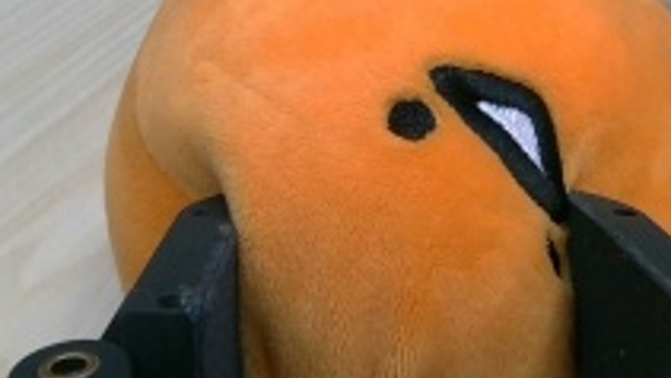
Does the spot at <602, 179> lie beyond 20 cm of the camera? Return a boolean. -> false
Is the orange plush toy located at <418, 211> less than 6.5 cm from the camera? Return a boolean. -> false
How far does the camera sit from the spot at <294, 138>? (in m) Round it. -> 0.09 m
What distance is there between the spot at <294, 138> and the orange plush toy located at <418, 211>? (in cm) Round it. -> 2 cm
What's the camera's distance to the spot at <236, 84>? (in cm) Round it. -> 9 cm
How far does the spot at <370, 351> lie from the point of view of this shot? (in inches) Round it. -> 3 in
